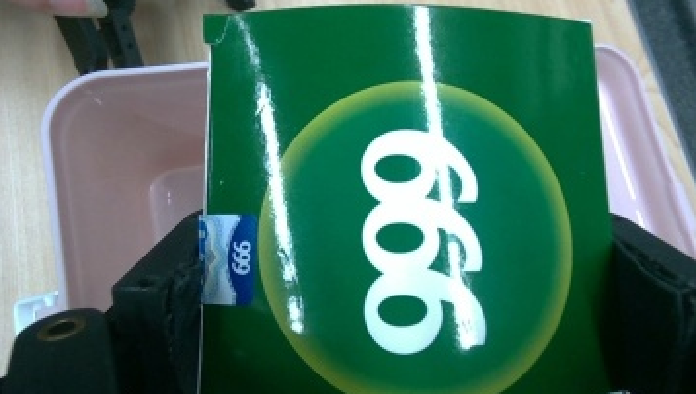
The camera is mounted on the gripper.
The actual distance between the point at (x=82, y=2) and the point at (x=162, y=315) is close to 9.0 inches.
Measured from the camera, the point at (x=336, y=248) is 3.0 inches away.
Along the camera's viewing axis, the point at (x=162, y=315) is 2.5 inches out.
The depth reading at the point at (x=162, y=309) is 2.5 inches.
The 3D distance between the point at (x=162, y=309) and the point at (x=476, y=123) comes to 2.4 inches.
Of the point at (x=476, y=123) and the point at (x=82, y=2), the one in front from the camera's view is the point at (x=476, y=123).
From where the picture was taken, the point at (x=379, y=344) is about 3.0 inches away.
